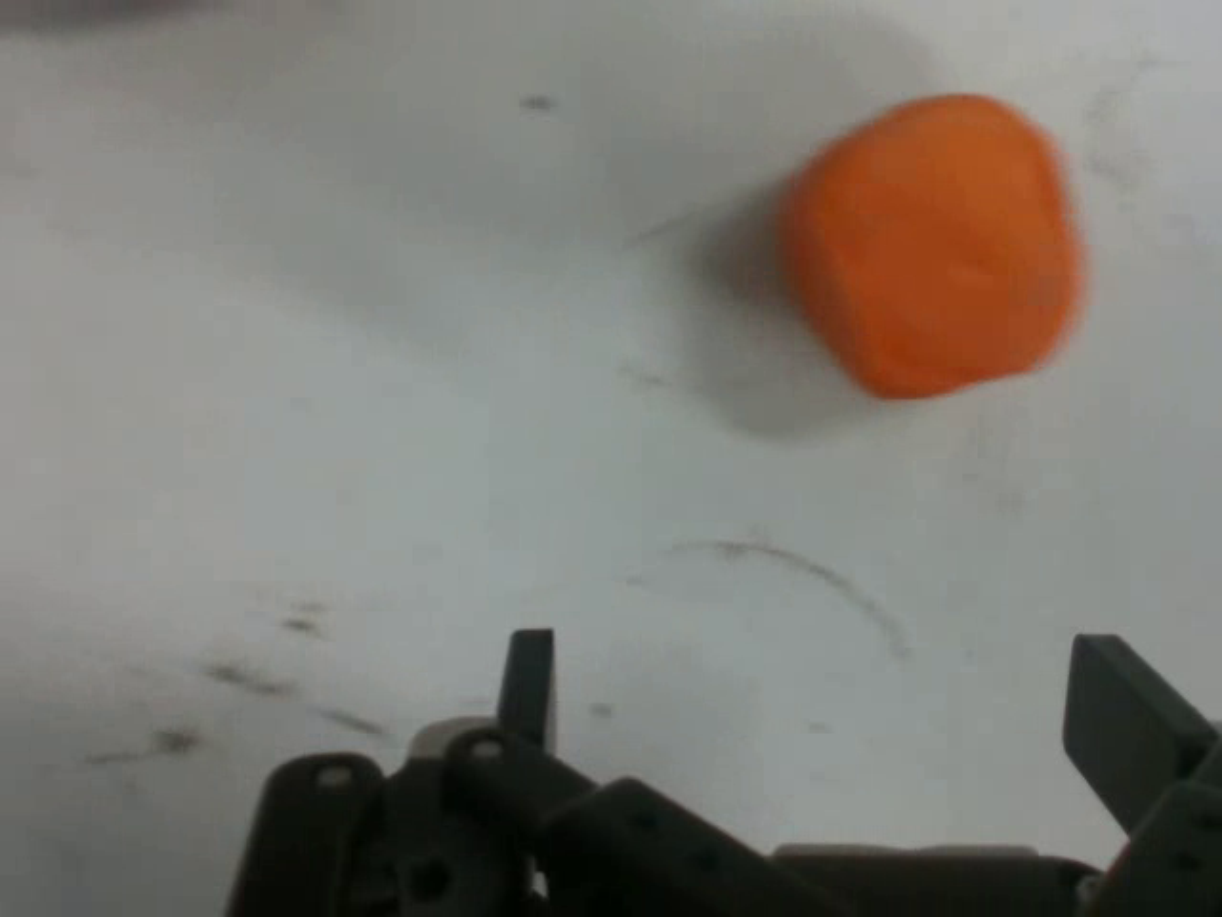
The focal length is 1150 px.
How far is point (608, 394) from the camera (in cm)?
29.4
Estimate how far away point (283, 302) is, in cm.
28.7
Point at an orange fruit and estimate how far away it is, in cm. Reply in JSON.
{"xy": [936, 239], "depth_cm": 23.8}
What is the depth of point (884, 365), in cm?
24.6
